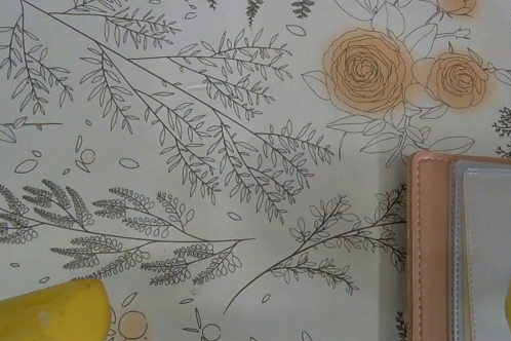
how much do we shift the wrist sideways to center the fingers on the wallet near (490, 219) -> 7.8cm right, more or less.
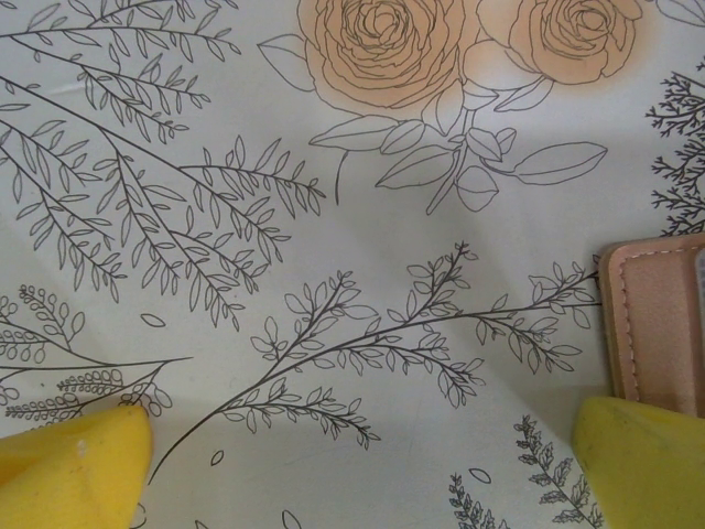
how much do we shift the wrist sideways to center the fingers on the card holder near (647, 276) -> 5.9cm right, more or less.
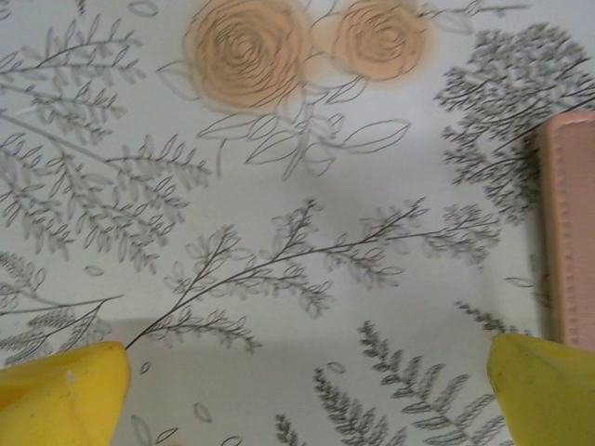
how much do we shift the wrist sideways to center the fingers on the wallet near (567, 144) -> 7.5cm right, more or less.
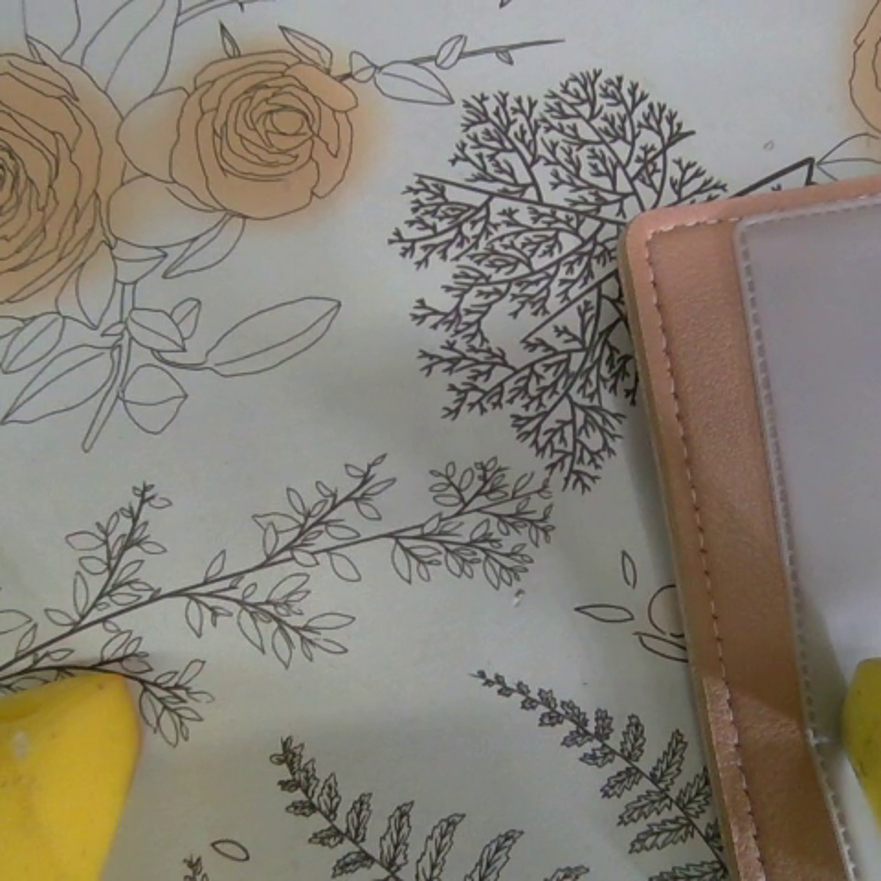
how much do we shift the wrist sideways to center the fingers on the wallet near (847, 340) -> 4.9cm right, more or less.
